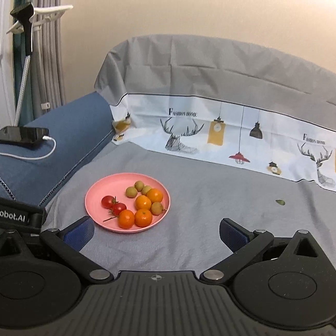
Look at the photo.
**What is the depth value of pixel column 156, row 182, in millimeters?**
approximately 497 mm

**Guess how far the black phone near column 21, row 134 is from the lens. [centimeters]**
approximately 36.1 cm

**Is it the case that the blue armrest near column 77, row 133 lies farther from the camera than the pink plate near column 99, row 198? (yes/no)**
yes

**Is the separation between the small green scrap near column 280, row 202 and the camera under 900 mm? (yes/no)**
yes

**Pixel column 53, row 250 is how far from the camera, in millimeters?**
approximately 65 mm

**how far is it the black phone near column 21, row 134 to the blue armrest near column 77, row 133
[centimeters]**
approximately 17.5 cm

